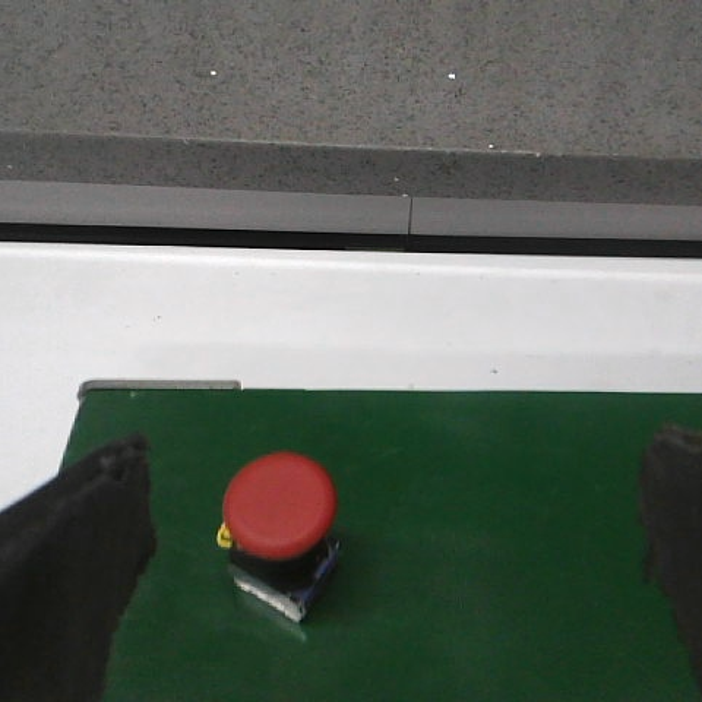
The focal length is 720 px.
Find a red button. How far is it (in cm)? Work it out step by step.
Location: (281, 500)
Edge pixels: (224, 506), (335, 506)
Size in the image = 335 - 224 = 111 px
Actual size ≈ 4.0 cm
Distance from the camera = focal length × actual size / size in the image = 720 × 4.0 / 111 = 25.9 cm
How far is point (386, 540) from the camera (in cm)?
31.3
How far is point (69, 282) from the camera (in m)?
0.485
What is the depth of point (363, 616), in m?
0.293
